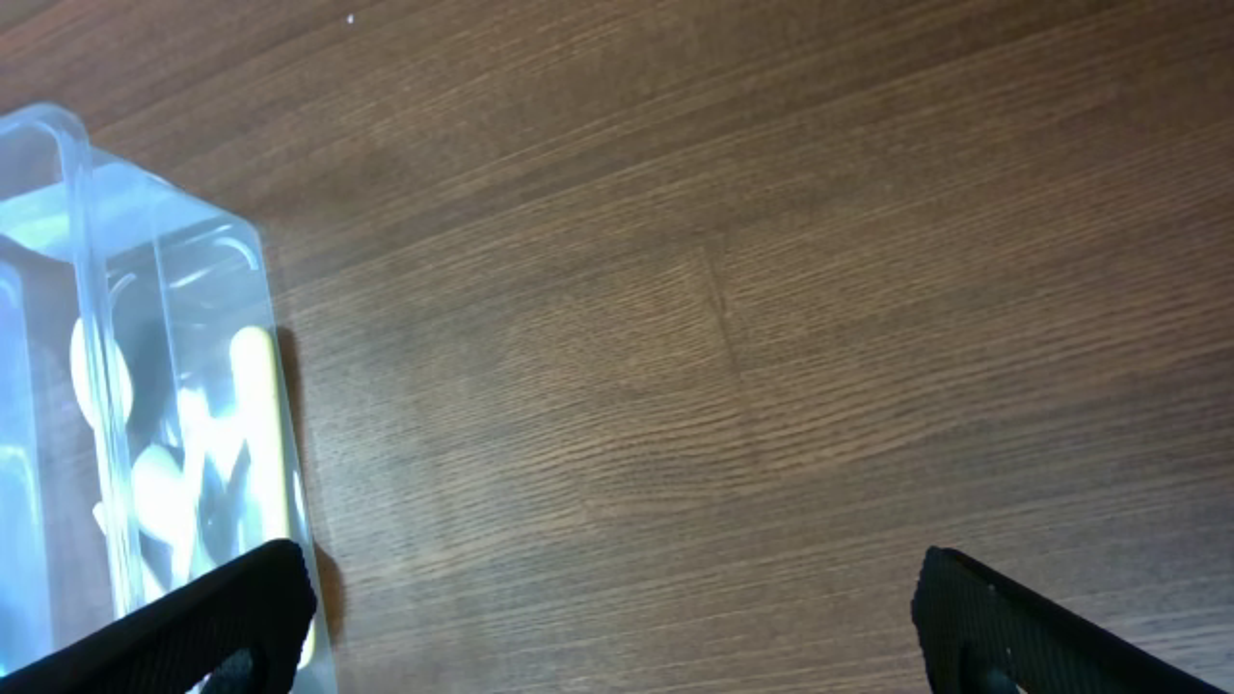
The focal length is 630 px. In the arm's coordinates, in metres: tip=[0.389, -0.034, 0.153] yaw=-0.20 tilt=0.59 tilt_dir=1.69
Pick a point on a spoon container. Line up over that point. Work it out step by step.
Spoon container: pixel (134, 367)
Going straight down, the gripper lands at: (694, 483)
Error right in the image ≈ -0.280 m
Error up in the image ≈ 0.049 m
Image right, in the arm's axes = (cos(yaw), sin(yaw)) = (cos(-0.20), sin(-0.20)) = (0.980, -0.199)
Image up, in the arm's axes = (-sin(yaw), cos(yaw)) = (0.199, 0.980)
Move = error right × image right + error up × image up = -0.280 × (0.980, -0.199) + 0.049 × (0.199, 0.980) = (-0.265, 0.104) m
Goal = tip + move = (0.389, -0.034) + (-0.265, 0.104) = (0.124, 0.070) m
Length of the move = √((-0.265)² + 0.104²) = 0.285 m
Lined up to begin with (within 0.02 m)? 0.285 ≥ 0.02, so no
